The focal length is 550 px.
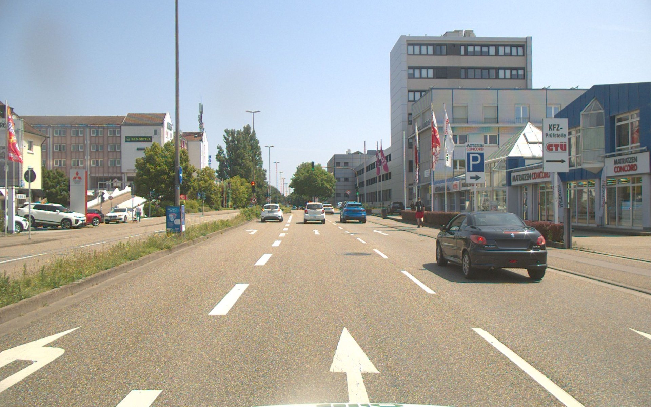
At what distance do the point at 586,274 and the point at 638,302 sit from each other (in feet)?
10.9

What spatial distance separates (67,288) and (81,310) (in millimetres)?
1187

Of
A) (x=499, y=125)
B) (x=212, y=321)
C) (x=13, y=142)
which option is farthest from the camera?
(x=499, y=125)

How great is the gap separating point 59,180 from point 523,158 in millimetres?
63564

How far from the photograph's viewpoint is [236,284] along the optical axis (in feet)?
34.2

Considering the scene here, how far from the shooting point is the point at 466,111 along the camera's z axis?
63.9m

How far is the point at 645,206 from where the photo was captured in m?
25.4

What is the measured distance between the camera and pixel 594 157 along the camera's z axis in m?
29.0

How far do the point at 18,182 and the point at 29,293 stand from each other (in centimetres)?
2765

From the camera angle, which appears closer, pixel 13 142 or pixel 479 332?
pixel 479 332

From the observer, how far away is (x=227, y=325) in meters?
6.90

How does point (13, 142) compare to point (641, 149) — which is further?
point (13, 142)

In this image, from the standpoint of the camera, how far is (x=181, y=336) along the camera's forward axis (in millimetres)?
6355

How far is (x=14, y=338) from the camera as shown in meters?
6.09

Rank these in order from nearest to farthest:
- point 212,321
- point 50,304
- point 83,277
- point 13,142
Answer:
point 212,321, point 50,304, point 83,277, point 13,142

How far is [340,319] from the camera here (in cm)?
730

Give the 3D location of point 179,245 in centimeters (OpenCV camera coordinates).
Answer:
(-479, 136, 1726)

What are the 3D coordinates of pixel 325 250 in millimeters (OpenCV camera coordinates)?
(-177, 1574, 17891)

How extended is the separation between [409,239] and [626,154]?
1176 cm

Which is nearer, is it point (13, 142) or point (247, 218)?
point (13, 142)

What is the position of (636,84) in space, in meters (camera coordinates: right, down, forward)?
(14.43, -5.19, 25.87)

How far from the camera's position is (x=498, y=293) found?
9631 mm

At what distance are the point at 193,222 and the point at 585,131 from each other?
822 inches
